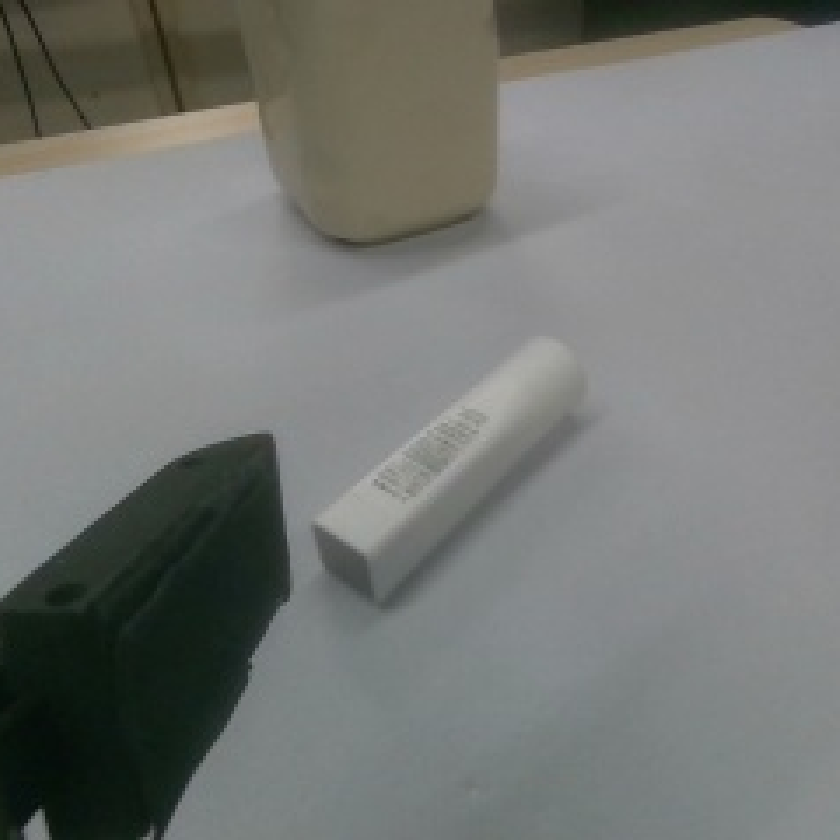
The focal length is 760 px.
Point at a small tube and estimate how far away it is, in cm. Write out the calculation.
Position in the image: (407, 502)
Opposite edges: (422, 434), (483, 496)
Apparent size = √((483 − 422)² + (496 − 434)²) = 87 px
True size ≈ 2.3 cm
Depth = focal length × true size / apparent size = 760 × 2.3 / 87 = 20.1 cm
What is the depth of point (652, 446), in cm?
22.9
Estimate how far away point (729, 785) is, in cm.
15.6
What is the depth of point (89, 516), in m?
0.20
